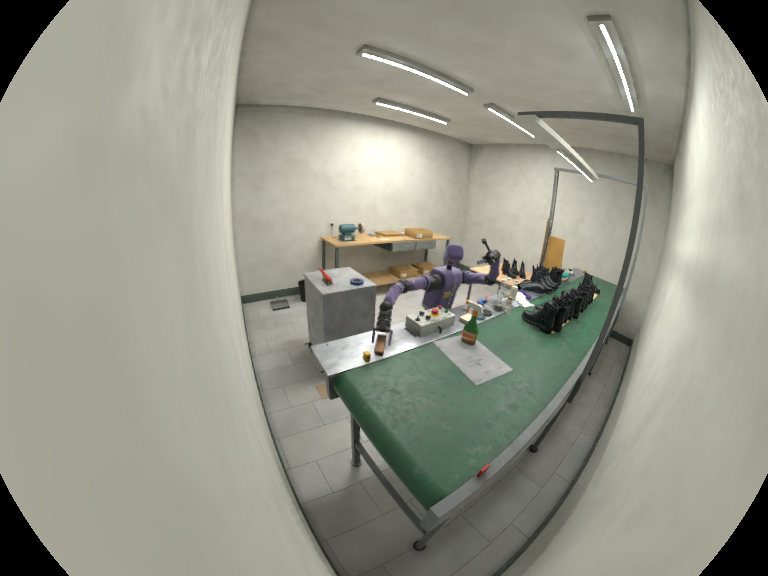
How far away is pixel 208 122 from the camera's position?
0.330m

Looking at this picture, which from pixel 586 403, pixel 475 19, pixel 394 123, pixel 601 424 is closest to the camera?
pixel 475 19

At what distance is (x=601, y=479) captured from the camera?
1.985 feet

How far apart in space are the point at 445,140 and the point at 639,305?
433.8 cm

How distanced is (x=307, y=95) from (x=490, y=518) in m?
4.177

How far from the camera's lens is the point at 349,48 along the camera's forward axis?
53.64 inches

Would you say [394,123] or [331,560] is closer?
[331,560]

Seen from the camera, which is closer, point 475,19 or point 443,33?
point 475,19

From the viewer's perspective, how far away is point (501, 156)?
406.8 cm

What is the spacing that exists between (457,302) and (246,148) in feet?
12.160

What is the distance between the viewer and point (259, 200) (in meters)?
2.978

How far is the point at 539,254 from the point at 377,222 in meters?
2.841

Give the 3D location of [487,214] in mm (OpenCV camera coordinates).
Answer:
(2044, -1451, 4658)

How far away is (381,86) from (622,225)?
3713 mm

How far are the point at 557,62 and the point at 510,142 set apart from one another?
3.113 metres

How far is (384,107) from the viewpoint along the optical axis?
9.476 feet

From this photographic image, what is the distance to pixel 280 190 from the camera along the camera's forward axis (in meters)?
3.083

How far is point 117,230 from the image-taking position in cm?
6.7

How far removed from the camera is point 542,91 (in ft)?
5.121

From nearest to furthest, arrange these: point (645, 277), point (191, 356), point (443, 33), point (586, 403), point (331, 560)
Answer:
point (191, 356) < point (331, 560) < point (443, 33) < point (586, 403) < point (645, 277)

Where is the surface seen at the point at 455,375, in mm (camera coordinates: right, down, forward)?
(307, 376, 1032)

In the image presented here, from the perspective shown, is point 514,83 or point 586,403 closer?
point 514,83

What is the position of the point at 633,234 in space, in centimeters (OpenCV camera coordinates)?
(99.6, -21.4, 66.5)
